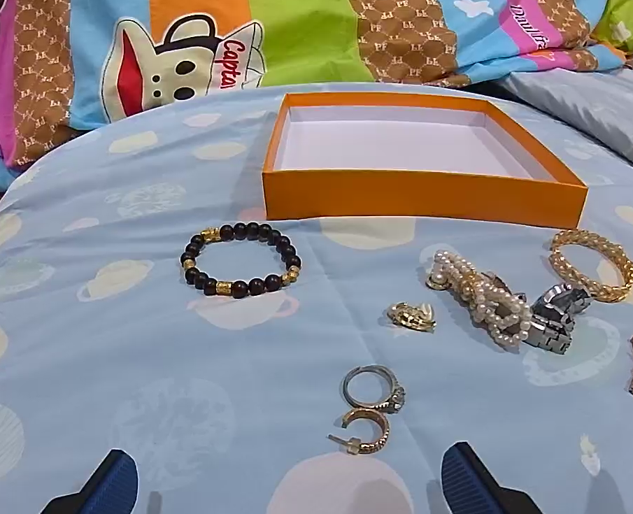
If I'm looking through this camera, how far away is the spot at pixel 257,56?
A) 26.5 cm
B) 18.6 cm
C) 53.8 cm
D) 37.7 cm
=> C
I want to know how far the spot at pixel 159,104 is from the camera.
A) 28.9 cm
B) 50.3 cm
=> B
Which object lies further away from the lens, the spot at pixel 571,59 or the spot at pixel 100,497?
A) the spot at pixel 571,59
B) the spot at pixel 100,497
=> A
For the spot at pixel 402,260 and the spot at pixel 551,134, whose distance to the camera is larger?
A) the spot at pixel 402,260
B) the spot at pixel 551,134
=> B
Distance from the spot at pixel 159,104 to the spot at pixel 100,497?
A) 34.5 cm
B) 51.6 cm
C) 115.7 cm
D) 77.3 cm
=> B
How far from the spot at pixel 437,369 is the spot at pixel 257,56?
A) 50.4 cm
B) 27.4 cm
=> A
